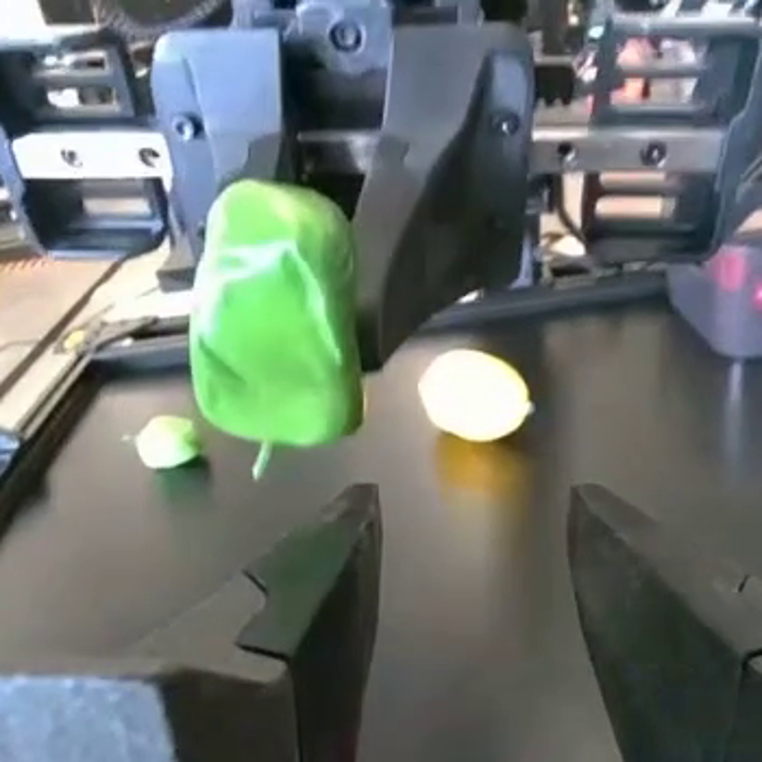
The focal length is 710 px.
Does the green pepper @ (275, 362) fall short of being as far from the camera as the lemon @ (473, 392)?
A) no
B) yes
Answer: B
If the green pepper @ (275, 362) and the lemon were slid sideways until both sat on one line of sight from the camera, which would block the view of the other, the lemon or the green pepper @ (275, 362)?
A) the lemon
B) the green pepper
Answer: B
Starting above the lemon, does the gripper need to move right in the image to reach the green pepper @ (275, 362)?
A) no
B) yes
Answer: A
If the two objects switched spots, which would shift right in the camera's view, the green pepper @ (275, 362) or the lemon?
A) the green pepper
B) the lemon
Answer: A
